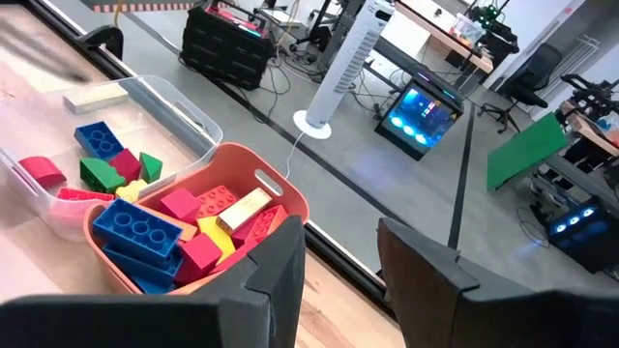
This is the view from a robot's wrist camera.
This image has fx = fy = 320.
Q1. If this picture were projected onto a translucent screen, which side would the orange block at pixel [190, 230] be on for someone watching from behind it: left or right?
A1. right

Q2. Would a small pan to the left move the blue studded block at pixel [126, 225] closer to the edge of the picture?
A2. no

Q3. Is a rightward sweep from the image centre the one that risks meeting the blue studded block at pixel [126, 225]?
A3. no

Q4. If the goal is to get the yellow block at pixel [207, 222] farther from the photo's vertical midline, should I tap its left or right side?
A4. right

